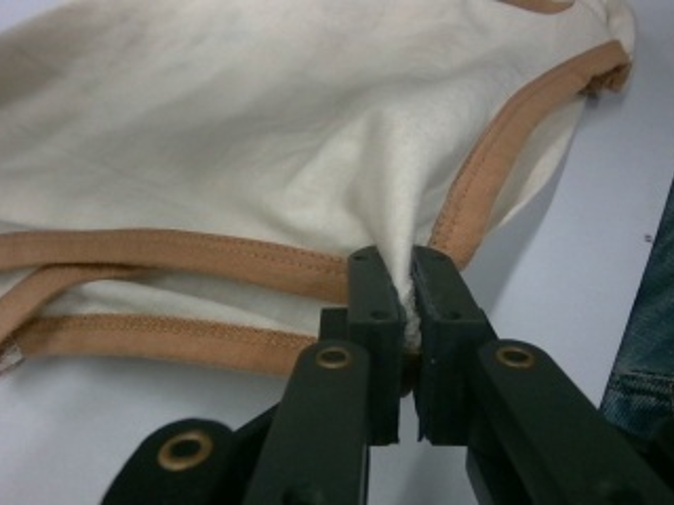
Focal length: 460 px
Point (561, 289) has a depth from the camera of 14.3 cm.
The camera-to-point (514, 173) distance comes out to 15.9 cm.
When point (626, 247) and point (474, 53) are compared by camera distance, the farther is point (474, 53).
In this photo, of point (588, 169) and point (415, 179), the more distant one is point (588, 169).
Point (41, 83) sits 19.1 cm from the camera.
